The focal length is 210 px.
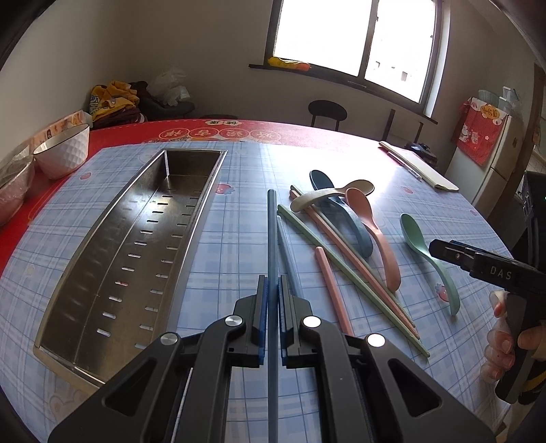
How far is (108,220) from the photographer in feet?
0.477

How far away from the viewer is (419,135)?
1302 millimetres

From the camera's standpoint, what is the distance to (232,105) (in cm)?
109.8

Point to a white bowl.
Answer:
(63,149)

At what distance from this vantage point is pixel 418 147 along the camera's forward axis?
1093 mm

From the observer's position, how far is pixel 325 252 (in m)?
0.199

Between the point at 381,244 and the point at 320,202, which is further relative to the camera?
the point at 320,202

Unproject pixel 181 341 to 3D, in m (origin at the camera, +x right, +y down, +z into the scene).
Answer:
(-0.032, 0.041, 0.062)

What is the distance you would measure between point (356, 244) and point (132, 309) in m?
0.222

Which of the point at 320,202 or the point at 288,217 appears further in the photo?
the point at 320,202

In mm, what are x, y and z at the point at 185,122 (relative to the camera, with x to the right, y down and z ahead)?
(-240, -292, 498)

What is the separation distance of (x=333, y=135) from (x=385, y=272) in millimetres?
498

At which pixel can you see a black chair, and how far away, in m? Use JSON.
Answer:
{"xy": [327, 110], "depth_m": 1.109}

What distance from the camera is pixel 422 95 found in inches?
46.15

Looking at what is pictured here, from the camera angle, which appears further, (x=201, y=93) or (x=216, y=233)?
(x=201, y=93)

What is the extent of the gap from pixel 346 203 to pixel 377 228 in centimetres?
5.2

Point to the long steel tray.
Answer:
[201, 218]

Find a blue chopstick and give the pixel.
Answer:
[272,231]

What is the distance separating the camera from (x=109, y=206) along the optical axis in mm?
149

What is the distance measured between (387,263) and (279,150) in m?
0.298

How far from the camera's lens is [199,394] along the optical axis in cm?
3.9
